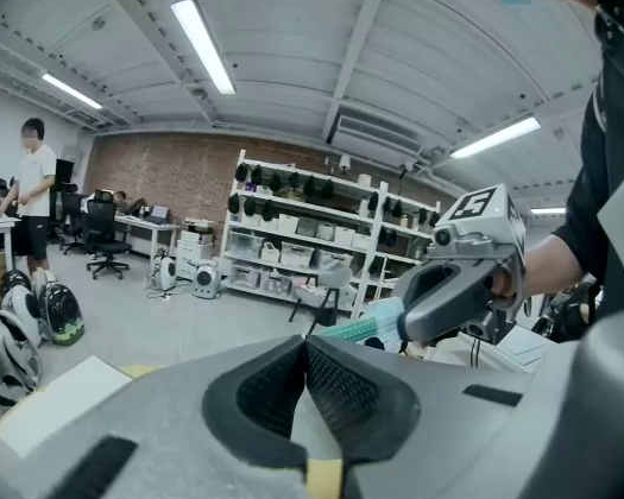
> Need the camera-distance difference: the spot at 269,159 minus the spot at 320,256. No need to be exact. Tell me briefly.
About 0.4 metres further away.
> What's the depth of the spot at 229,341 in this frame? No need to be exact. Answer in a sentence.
It's 1.4 metres away.
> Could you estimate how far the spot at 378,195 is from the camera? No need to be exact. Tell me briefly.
About 2.4 metres.
